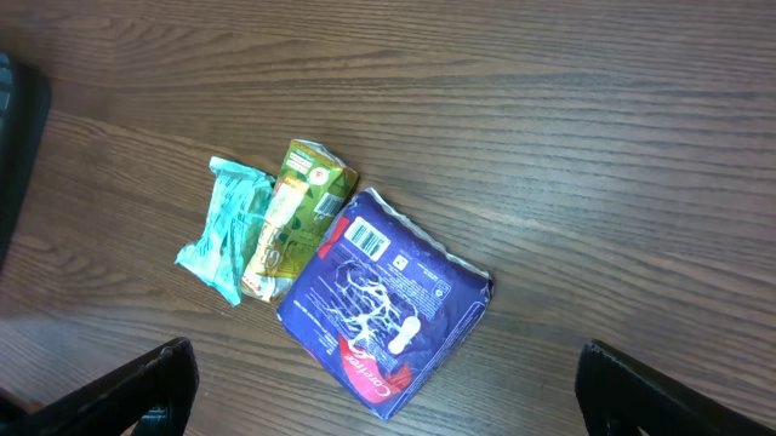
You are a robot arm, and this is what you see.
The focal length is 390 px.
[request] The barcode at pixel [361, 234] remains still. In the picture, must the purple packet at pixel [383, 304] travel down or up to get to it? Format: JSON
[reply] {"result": "up"}
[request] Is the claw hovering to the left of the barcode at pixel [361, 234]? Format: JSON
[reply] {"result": false}
